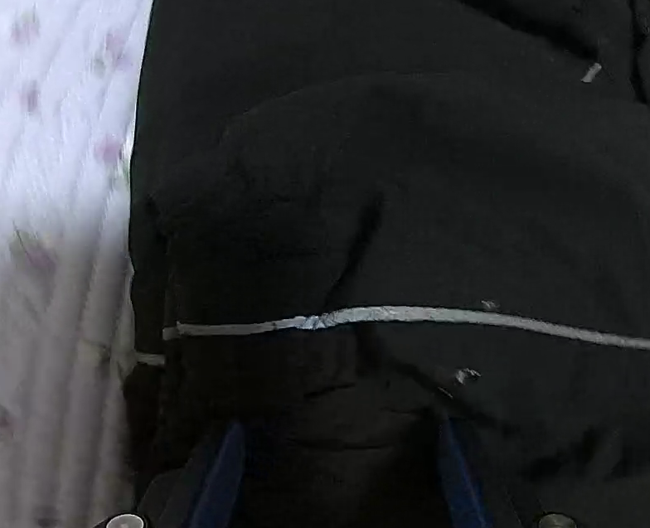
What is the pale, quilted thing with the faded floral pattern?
It looks like a quilted bed cover or similar padded cloth.
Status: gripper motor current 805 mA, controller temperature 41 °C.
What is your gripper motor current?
My gripper motor current is 805 mA.
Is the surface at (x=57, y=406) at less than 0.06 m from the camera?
no
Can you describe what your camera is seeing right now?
I see a black piece of fabric, possibly a garment, with a thin light grey stripe across it, lying on a pale quilted cloth with a faded floral pattern, with my gripper's blue-tipped fingers at the bottom edge.
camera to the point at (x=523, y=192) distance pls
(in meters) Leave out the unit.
0.134
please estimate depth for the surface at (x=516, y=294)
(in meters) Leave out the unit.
0.129
